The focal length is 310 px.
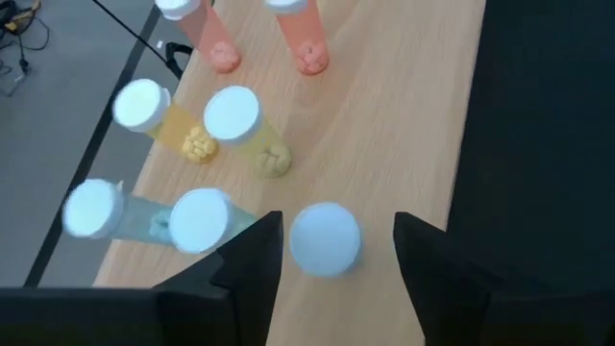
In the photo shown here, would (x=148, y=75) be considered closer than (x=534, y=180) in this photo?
No

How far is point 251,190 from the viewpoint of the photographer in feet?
0.627

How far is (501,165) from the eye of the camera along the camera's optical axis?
18.0 cm

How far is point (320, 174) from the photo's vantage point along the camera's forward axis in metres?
0.185

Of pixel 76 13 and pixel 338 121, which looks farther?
pixel 76 13

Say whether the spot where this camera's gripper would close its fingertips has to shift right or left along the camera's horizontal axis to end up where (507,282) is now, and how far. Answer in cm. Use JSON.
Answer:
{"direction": "right", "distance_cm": 2.9}

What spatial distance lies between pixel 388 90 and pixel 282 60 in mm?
78

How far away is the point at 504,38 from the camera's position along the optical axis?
0.672 feet

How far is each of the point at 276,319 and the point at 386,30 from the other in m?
0.193

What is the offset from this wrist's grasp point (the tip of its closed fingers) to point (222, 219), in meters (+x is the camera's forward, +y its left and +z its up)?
(0.010, 0.044, 0.002)

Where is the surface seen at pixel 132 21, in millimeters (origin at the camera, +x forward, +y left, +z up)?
(1629, 941, 817)

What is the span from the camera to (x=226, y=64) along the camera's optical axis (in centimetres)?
21.7

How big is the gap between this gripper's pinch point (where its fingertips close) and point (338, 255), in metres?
0.011

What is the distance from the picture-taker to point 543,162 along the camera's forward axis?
0.176m

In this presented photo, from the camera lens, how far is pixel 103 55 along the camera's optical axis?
1602mm

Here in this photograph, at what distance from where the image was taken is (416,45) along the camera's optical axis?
0.201 metres

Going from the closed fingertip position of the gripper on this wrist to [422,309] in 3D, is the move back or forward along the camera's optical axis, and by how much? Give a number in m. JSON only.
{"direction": "back", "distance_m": 0.024}

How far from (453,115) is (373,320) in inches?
4.81

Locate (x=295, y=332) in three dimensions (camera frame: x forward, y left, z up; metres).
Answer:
(0.160, 0.007, -0.081)

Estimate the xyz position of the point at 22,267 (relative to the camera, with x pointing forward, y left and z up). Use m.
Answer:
(1.301, 1.213, -0.387)

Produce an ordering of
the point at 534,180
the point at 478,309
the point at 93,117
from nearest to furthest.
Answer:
the point at 478,309 < the point at 534,180 < the point at 93,117

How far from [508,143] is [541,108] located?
3.2 centimetres

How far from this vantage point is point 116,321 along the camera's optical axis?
0.036 meters

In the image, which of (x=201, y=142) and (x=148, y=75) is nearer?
(x=201, y=142)

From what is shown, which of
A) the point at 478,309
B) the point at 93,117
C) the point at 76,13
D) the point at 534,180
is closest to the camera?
the point at 478,309

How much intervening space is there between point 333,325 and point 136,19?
6.423 feet

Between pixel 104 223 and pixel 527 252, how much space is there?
20.6 centimetres
